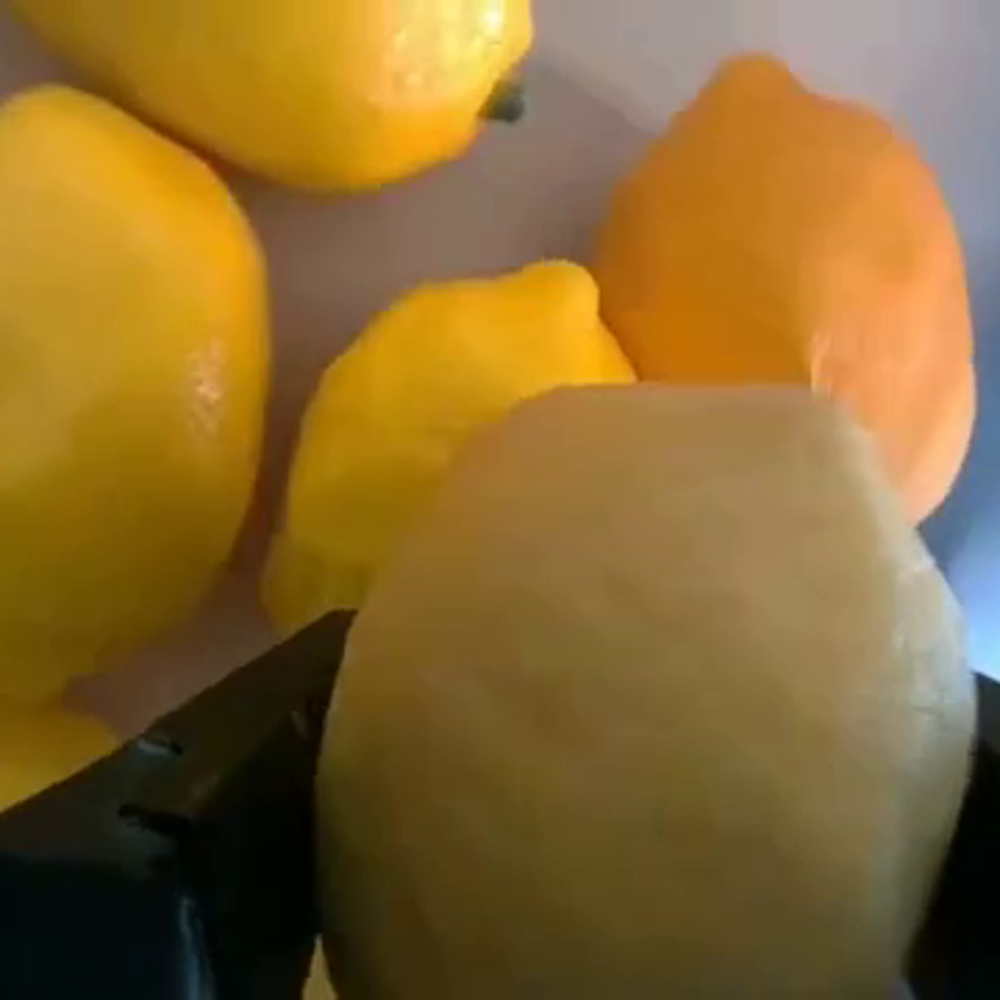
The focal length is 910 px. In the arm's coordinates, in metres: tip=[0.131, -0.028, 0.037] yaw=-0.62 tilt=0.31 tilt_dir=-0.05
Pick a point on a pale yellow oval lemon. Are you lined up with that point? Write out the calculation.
Pale yellow oval lemon: at (648, 698)
Going straight down, the gripper lands at: (605, 657)
Offset right in the picture ≈ -0.012 m, after correcting for the viewing angle (in raw pixels, the point is right of the landing spot)
Offset up in the picture ≈ 0.012 m, after correcting for the viewing angle (in raw pixels, the point is below the landing spot)
Picture right, in the arm's axes = (cos(yaw), sin(yaw)) = (cos(-0.62), sin(-0.62)) = (0.814, -0.581)
Picture up, in the arm's axes = (-sin(yaw), cos(yaw)) = (0.581, 0.814)
Move = offset right · picture right + offset up · picture up = -0.012 · (0.814, -0.581) + 0.012 · (0.581, 0.814) = (-0.003, 0.017) m
New position = tip + move = (0.131, -0.028) + (-0.003, 0.017) = (0.128, -0.011) m
Distance to move = √((-0.003)² + 0.017²) = 0.017 m
Lined up (within 0.02 m)? 0.017 < 0.02, so yes
